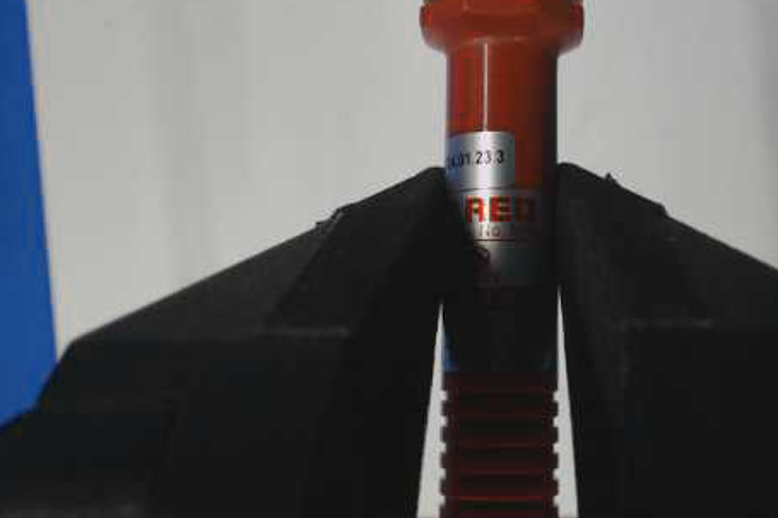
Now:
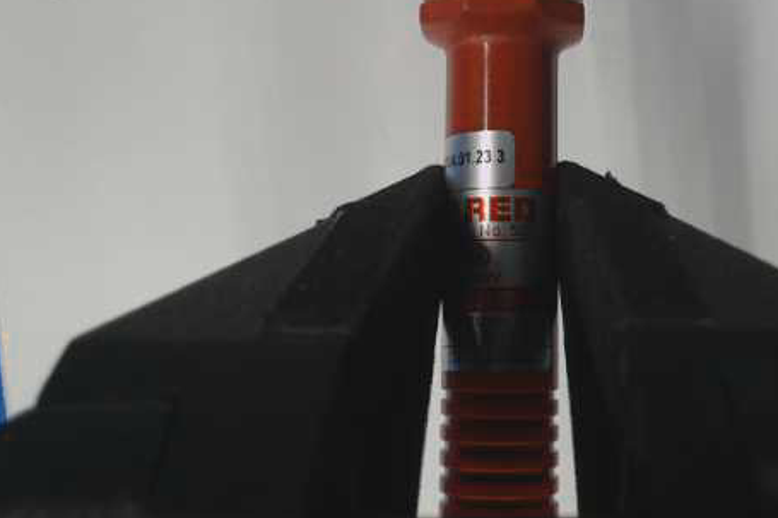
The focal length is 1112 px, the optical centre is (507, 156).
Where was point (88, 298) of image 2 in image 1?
[128, 265]
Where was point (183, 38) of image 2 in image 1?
[206, 63]
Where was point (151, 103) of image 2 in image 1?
[180, 112]
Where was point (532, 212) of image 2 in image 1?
moved
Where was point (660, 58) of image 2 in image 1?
[567, 72]
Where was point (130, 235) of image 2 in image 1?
[163, 214]
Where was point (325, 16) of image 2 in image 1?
[313, 45]
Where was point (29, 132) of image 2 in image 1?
[87, 136]
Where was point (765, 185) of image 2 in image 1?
[652, 166]
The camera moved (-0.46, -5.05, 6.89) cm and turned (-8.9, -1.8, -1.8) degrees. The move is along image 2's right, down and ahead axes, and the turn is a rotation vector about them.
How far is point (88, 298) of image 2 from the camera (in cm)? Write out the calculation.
Match in image 1: (128, 265)
Lens distortion: small
Corrected for the turn = (128, 265) rotated by (8.9, 1.8, 1.8) degrees = (167, 80)
Disparity in y = 80 − 298 = -218 px
Pixels from centre = 80 − 156 = -76 px
Depth = (focal length × move down − pixels from centre × move ahead) / disparity = (1112 × (-5.05) − (-76) × 6.89) / (-218) = (-5615.6 − (-523.64)) / (-218) = -5091.96 / (-218) = 23.4 cm
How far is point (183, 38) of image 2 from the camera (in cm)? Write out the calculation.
Match in image 1: (206, 63)
Lens distortion: small
Corrected for the turn = (206, 63) rotated by (8.9, 1.8, 1.8) degrees = (242, -122)
Disparity in y = -122 − 38 = -160 px
Pixels from centre = -122 − 156 = -278 px
Depth = (focal length × move down − pixels from centre × move ahead) / disparity = (1112 × (-5.05) − (-278) × 6.89) / (-160) = (-5615.6 − (-1915.42)) / (-160) = -3700.18 / (-160) = 23.1 cm
